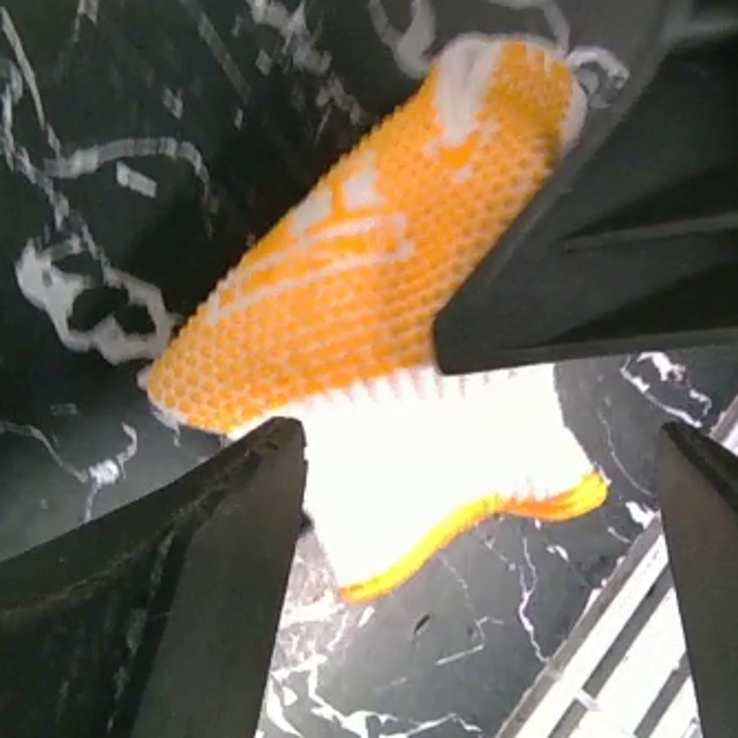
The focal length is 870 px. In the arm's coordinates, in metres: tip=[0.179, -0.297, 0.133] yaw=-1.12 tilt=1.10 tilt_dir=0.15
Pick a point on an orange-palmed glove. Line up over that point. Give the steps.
Orange-palmed glove: pixel (316, 329)
Going straight down, the gripper lands at: (346, 444)
Offset right in the picture ~ -0.011 m
Offset up in the picture ~ 0.025 m
Picture right, in the arm's axes = (cos(yaw), sin(yaw)) = (cos(-1.12), sin(-1.12)) = (0.436, -0.900)
Picture up, in the arm's axes = (-sin(yaw), cos(yaw)) = (0.900, 0.436)
Move = offset right * picture right + offset up * picture up = -0.011 * (0.436, -0.900) + 0.025 * (0.900, 0.436) = (0.018, 0.021) m
New position = tip + move = (0.179, -0.297) + (0.018, 0.021) = (0.197, -0.276) m
Distance to move = sqrt(0.018**2 + 0.021**2) = 0.028 m
Lined up already (within 0.02 m)? 0.028 >= 0.02, so no
